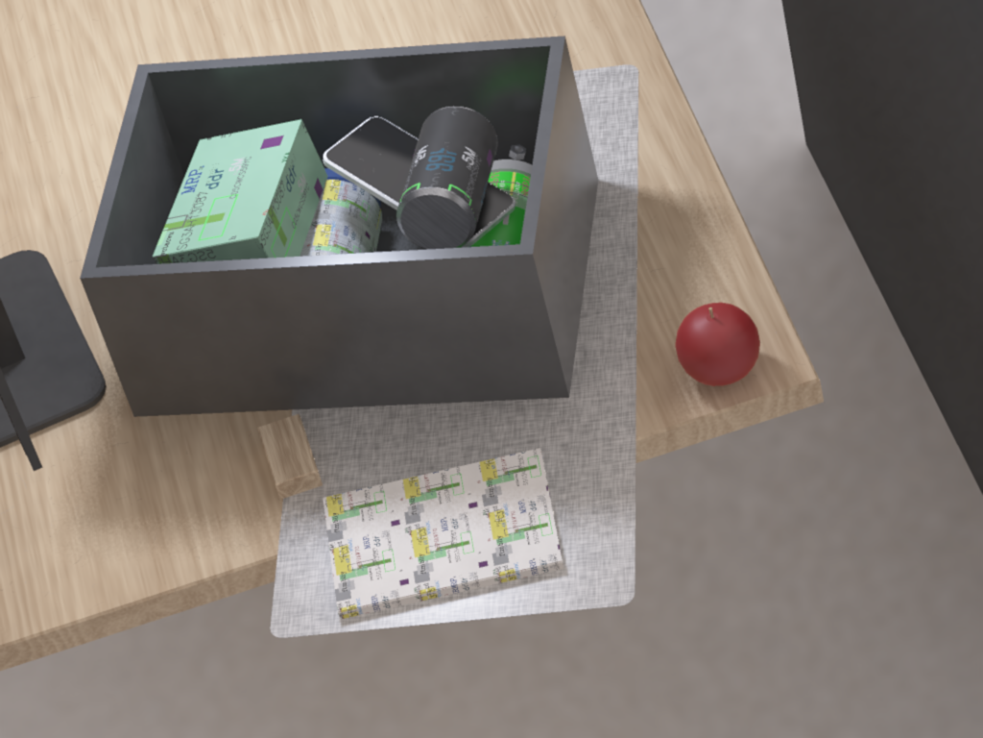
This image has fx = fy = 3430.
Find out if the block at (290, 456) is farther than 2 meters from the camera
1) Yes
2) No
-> 1) Yes
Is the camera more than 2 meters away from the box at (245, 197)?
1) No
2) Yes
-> 2) Yes
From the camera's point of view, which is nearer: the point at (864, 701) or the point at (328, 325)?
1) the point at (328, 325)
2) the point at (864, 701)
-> 1) the point at (328, 325)
